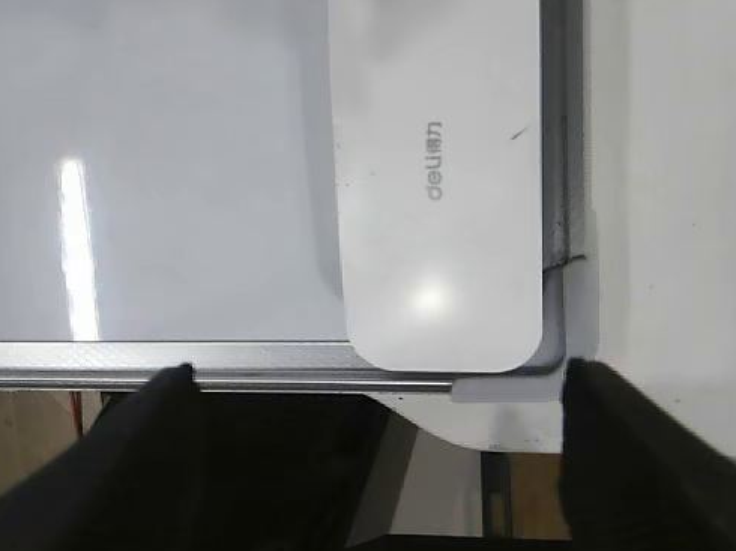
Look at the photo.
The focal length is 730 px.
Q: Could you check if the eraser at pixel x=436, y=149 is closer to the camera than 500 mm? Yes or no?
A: Yes
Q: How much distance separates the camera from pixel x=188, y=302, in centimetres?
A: 27.9 cm
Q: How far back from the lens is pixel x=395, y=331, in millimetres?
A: 233 mm
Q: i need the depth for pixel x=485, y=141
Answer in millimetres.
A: 213 mm
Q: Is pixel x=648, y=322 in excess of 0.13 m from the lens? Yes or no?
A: Yes
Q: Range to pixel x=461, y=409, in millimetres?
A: 276 mm
